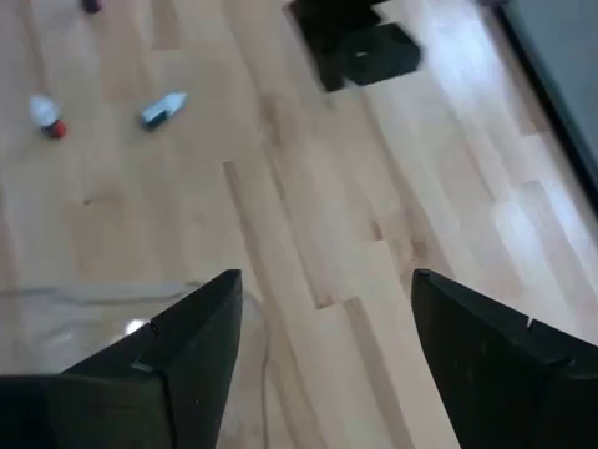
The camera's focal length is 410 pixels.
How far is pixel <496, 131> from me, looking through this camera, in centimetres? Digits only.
47.5
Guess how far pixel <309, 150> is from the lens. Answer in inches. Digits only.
16.0
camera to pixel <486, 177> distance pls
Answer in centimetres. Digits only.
45.1
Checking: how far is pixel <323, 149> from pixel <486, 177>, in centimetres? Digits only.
19.1
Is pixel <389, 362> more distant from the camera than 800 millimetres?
no
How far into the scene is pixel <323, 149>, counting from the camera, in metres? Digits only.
0.410
